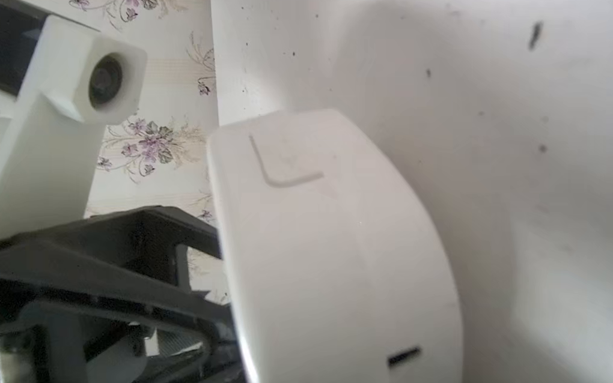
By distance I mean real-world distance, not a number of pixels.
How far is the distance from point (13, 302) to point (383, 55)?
5.19 inches

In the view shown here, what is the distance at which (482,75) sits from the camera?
0.252ft

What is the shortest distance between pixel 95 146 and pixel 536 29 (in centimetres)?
18.8

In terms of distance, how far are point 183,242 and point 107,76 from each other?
2.92 inches

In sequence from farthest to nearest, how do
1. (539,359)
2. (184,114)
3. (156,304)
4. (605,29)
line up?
(184,114) > (156,304) > (539,359) > (605,29)

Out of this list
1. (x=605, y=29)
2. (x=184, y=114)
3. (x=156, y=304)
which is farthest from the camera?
(x=184, y=114)

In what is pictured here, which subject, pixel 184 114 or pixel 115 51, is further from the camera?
pixel 184 114

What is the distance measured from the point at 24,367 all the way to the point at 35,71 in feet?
0.33

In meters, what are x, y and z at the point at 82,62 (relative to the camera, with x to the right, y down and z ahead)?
(-0.084, -0.046, 0.161)

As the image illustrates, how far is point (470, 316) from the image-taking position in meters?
0.09

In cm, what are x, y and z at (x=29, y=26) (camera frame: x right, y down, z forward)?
(-10.2, -5.8, 15.9)

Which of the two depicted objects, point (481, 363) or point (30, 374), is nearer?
point (481, 363)

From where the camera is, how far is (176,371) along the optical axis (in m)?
0.14

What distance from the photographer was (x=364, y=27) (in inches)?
4.85

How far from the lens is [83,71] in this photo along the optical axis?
16.2cm

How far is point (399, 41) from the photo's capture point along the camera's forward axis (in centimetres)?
10.4

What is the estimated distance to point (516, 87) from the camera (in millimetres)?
70

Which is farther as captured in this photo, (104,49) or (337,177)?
(104,49)

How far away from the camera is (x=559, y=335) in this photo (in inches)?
2.73

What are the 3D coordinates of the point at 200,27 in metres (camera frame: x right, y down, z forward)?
(-0.170, -0.253, 0.678)

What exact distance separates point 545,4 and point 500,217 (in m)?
0.04

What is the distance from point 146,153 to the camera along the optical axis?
0.72 m
